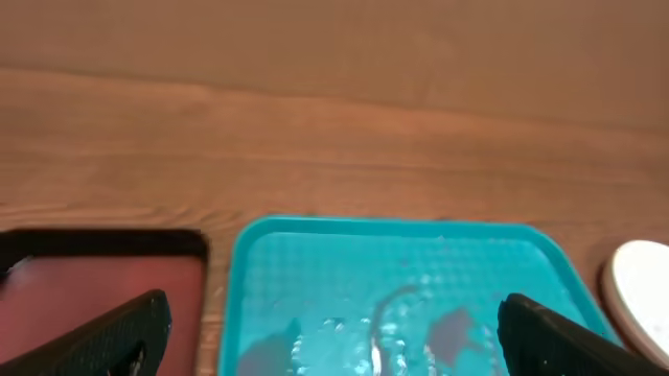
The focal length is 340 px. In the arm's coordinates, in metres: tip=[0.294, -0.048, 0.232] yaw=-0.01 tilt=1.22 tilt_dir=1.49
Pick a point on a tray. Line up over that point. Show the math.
Tray: at (313, 261)
Spot straight below the gripper: below the image
Gap right in the image ≈ 0.022 m
Gap up in the image ≈ 0.159 m
Image right, in the arm's axes = (cos(yaw), sin(yaw)) = (cos(-0.01), sin(-0.01)) = (1.000, -0.010)
Image up, in the arm's axes = (-sin(yaw), cos(yaw)) = (0.010, 1.000)
Move = gap right * image right + gap up * image up = 0.022 * (1.000, -0.010) + 0.159 * (0.010, 1.000) = (0.024, 0.159) m
Goal = tip + move = (0.294, -0.048) + (0.024, 0.159) = (0.318, 0.111) m
Distance to move = sqrt(0.024^2 + 0.159^2) = 0.161 m
Lined up already (within 0.02 m)? 0.161 >= 0.02, so no
